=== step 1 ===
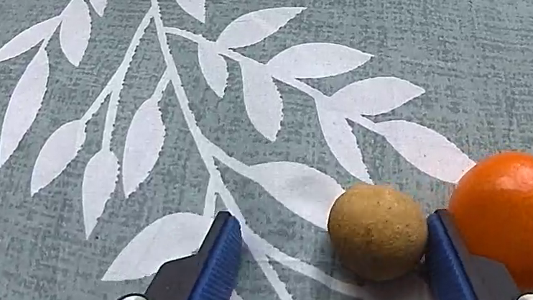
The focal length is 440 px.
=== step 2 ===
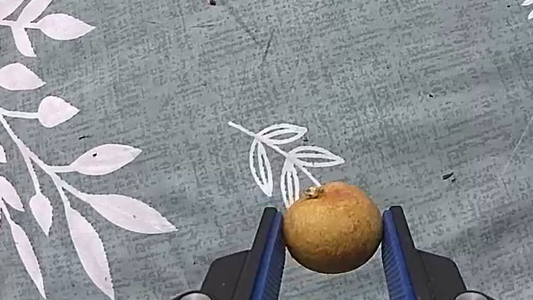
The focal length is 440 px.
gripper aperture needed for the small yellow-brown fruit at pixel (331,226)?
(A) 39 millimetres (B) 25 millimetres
B

